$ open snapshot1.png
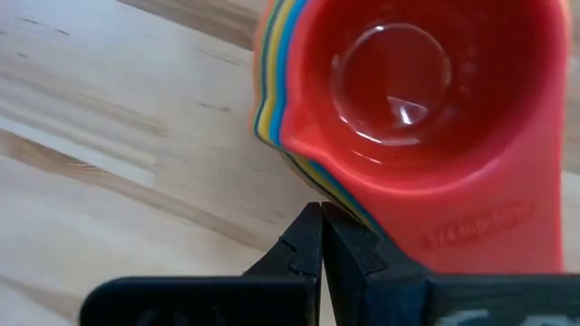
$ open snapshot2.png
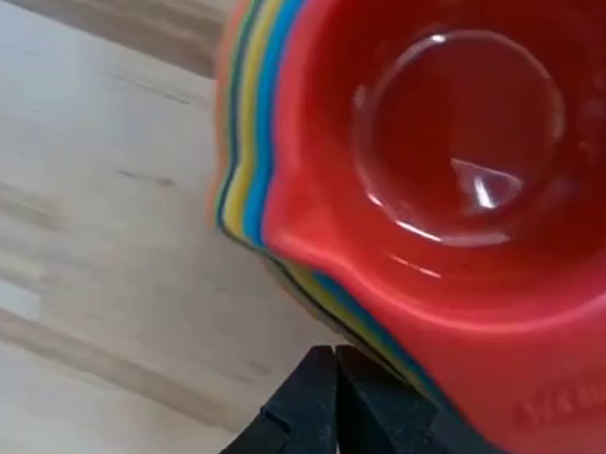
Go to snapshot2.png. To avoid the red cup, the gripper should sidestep left.
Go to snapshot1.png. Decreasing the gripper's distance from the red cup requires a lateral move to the right.
